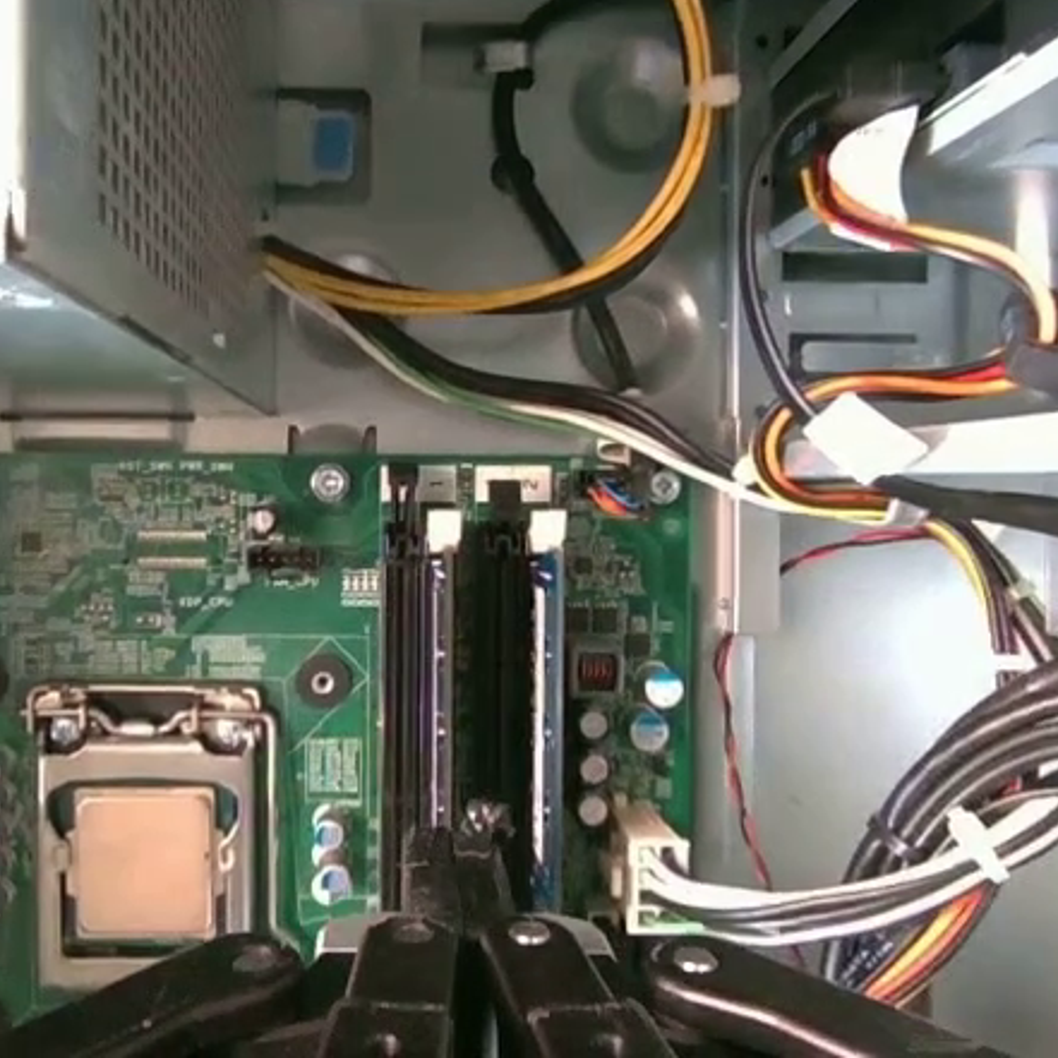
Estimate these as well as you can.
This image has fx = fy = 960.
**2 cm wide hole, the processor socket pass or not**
Nope.

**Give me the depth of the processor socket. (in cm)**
About 20.1 cm from the camera.

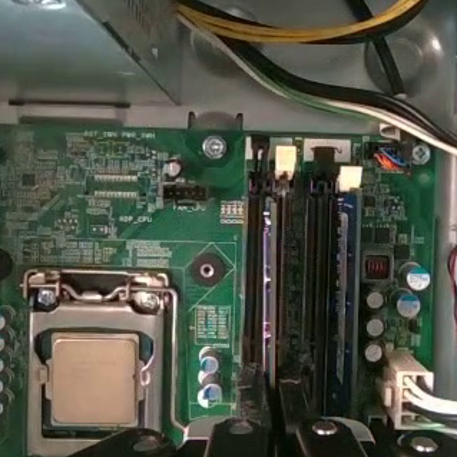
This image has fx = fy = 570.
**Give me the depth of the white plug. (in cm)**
About 17.8 cm from the camera.

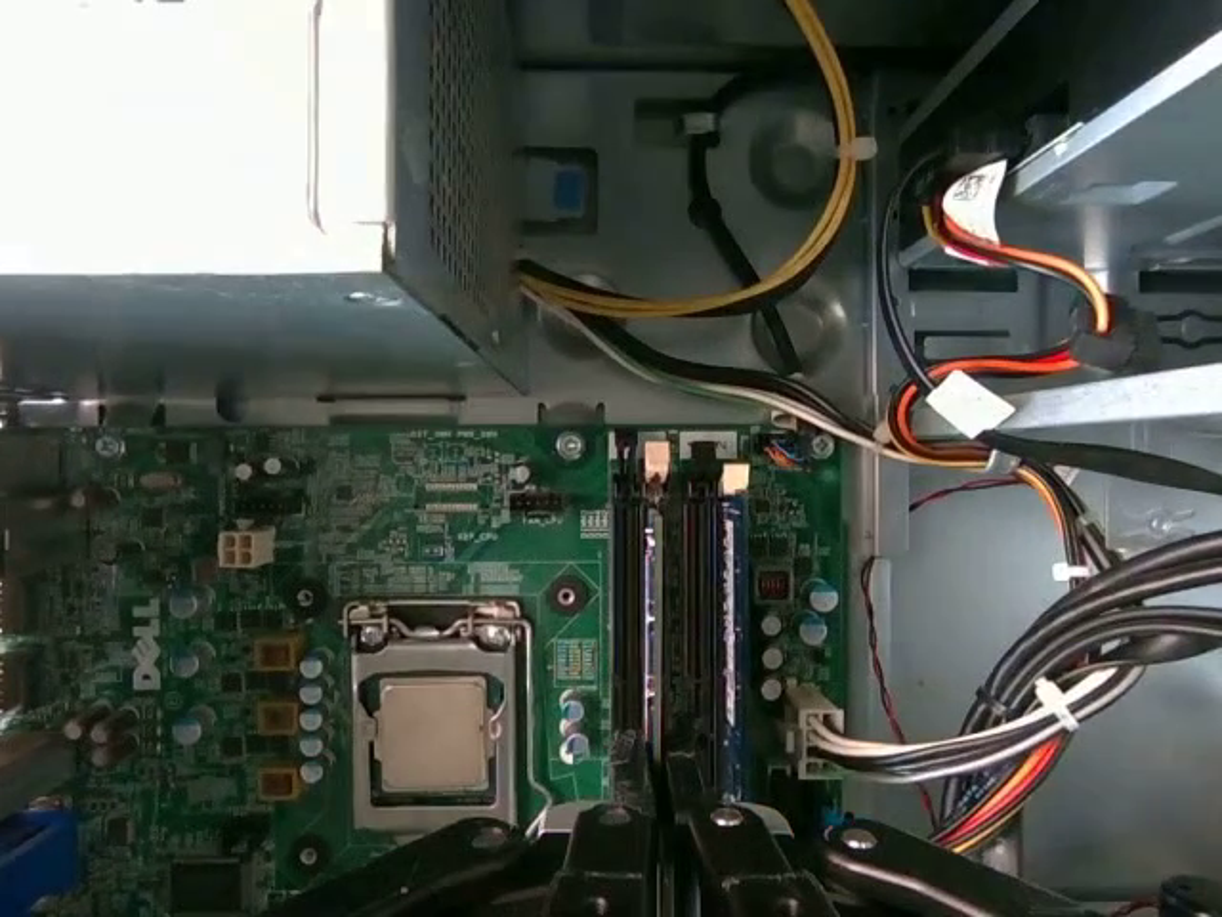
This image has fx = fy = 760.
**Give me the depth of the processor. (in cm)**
About 21.1 cm from the camera.

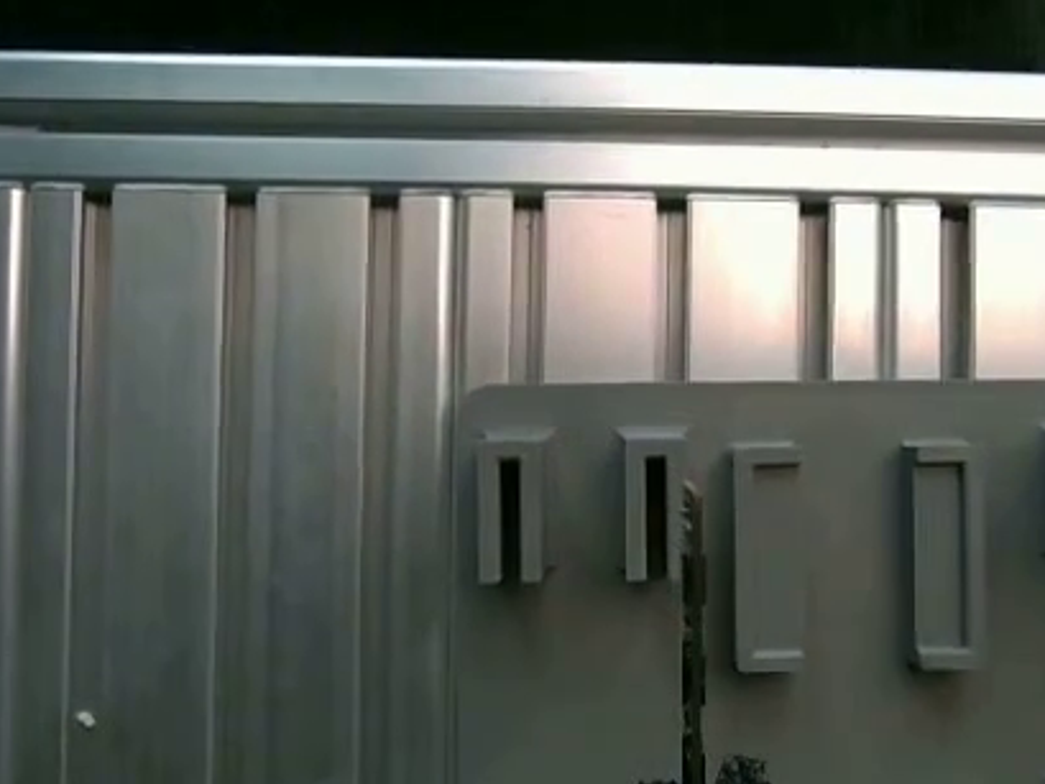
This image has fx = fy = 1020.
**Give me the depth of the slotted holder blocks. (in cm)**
About 26.5 cm from the camera.

